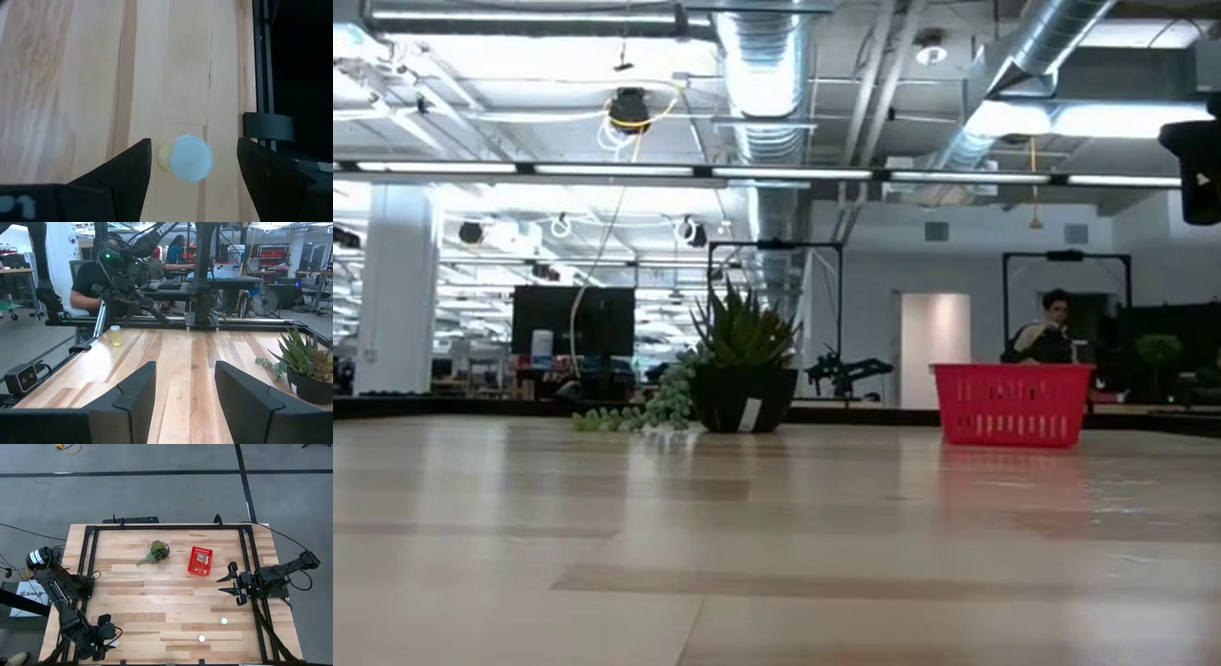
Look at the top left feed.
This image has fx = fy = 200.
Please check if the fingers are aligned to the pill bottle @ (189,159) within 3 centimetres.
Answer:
Yep
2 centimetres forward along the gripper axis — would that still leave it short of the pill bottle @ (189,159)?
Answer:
Nope
